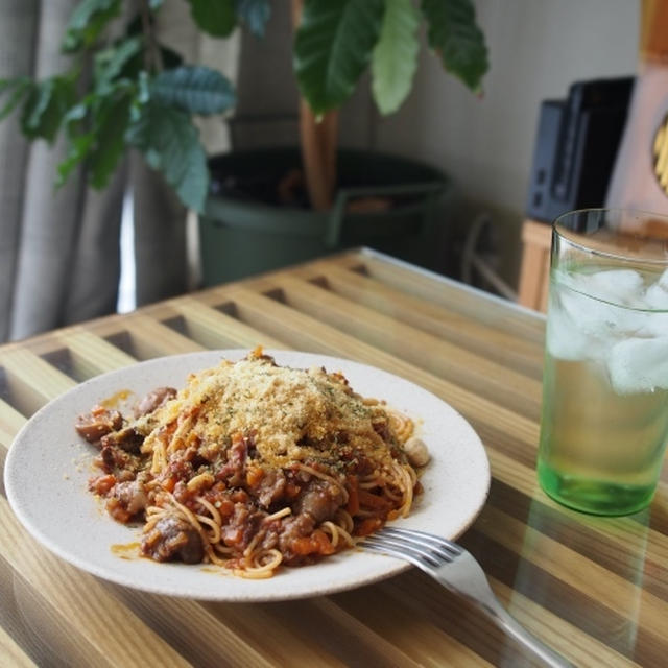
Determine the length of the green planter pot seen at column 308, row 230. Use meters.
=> Approximately 0.290 m.
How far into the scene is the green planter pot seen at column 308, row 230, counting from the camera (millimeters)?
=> Approximately 1516 mm.
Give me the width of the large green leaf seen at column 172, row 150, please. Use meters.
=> Approximately 0.057 m.
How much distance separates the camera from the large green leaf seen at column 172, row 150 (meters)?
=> Approximately 1.346 m.
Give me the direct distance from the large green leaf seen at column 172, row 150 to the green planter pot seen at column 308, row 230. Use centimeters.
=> Approximately 22.7 cm.
